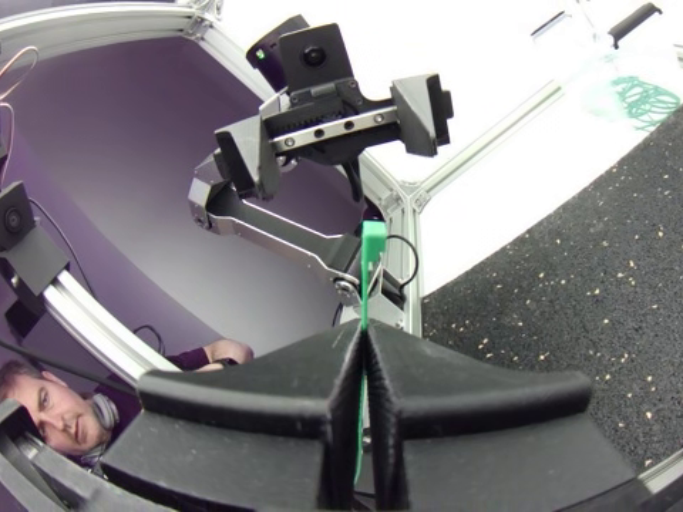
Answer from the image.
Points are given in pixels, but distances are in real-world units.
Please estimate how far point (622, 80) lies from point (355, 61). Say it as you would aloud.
Five hundred seventy-five millimetres
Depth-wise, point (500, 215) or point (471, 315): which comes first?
Point (471, 315)
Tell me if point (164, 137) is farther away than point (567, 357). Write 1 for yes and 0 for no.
1
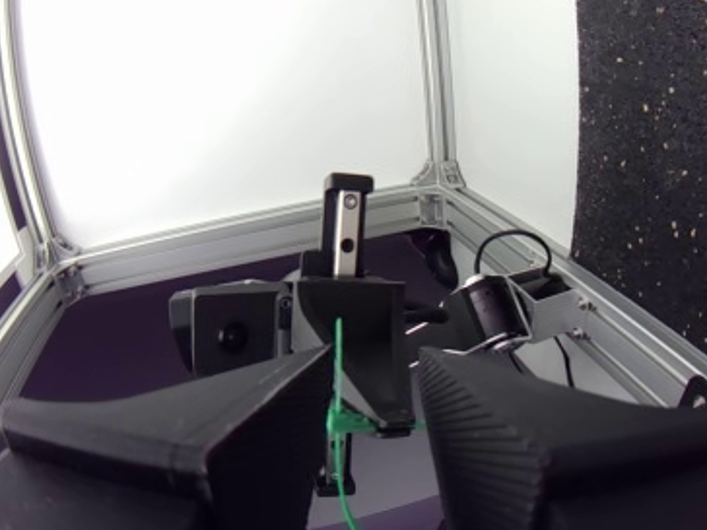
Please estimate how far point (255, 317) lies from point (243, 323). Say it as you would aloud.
Seven millimetres
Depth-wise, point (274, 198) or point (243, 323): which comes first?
Point (243, 323)
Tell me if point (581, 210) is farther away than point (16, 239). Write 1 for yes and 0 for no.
0
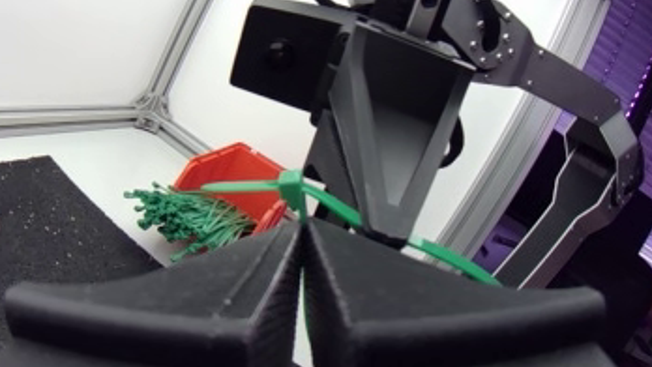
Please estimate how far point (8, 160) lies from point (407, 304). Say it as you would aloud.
Six hundred eighty-two millimetres
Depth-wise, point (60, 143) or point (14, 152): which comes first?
Point (14, 152)
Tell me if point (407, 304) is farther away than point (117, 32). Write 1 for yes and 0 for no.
0
